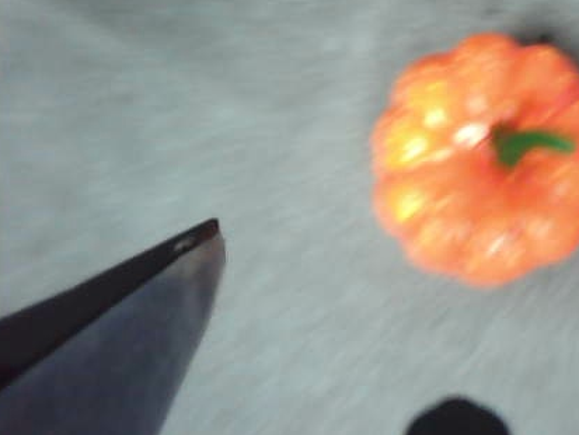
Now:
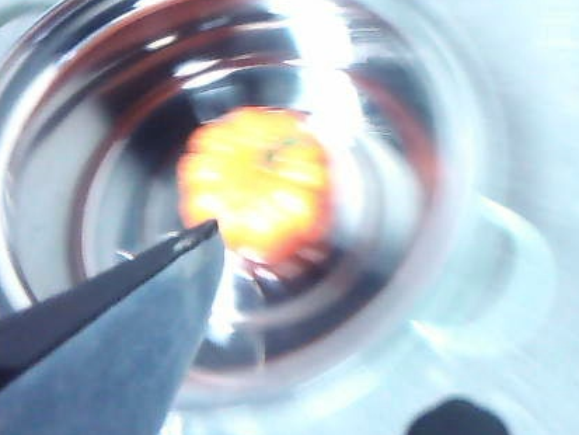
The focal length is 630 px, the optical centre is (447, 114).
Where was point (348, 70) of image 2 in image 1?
out of view
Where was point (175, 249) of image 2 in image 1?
on the gripper
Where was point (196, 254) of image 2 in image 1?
on the gripper
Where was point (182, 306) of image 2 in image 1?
on the gripper
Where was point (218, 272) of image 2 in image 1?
on the gripper
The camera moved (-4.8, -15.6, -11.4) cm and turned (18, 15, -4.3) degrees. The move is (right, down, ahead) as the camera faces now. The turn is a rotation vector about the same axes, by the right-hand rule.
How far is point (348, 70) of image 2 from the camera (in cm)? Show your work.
Match in image 1: out of view, so can't triangulate
Estimated depth ~ 37.3 cm
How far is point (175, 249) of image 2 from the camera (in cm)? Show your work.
Match in image 1: it moves with the camera, so can't triangulate
Estimated depth ~ 11.0 cm
